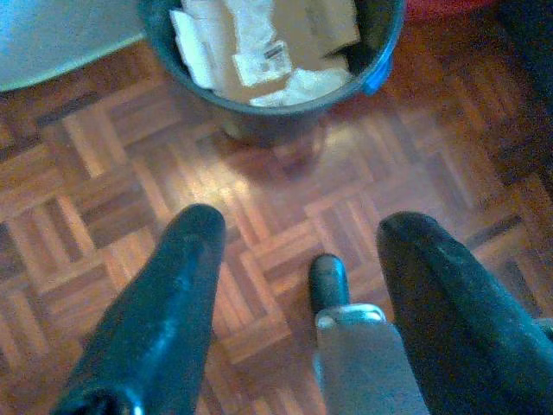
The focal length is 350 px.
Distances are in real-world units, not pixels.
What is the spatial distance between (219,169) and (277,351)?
353 millimetres

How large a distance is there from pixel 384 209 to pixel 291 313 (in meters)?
0.260

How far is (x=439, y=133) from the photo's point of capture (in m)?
0.656

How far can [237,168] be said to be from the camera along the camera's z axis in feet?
2.143

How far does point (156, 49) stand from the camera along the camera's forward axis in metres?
0.383

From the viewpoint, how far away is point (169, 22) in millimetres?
416

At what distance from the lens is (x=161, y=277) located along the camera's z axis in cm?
6.4

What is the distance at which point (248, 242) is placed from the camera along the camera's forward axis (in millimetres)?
649

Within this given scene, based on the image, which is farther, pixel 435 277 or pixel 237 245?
pixel 237 245

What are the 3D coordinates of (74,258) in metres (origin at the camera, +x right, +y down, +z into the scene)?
(-0.377, 0.094, 0.645)

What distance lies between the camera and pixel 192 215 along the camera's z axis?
0.088 m

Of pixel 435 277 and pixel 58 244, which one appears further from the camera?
pixel 58 244

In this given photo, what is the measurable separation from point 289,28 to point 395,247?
477 millimetres

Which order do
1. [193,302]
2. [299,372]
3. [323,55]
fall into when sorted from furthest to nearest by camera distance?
[299,372] > [323,55] > [193,302]

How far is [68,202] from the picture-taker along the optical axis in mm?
652

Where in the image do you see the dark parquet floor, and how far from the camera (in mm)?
[112, 207], 651 mm

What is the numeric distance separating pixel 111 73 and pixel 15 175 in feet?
0.867

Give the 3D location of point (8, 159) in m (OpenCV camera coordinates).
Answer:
(-0.509, -0.094, 0.654)
